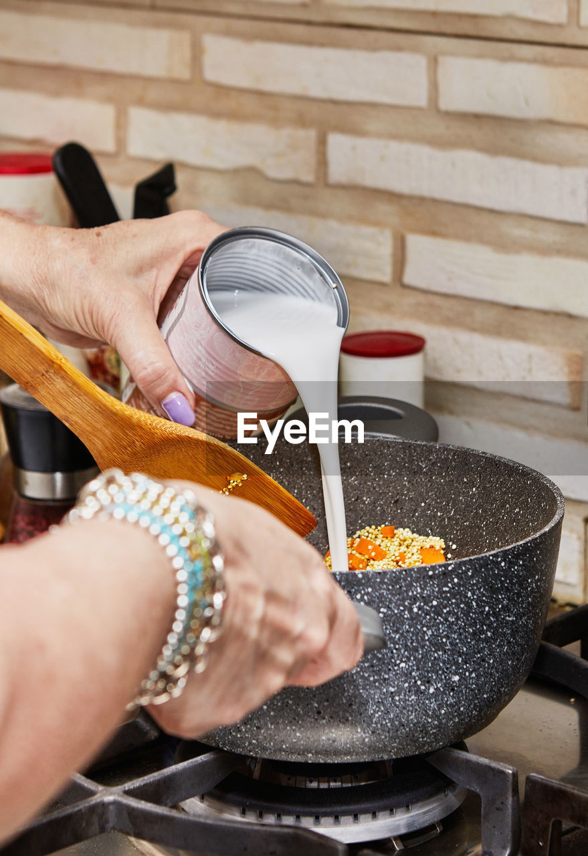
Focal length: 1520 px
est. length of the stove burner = 130 millimeters
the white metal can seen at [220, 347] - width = 87 millimeters
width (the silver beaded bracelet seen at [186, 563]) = 70 millimeters
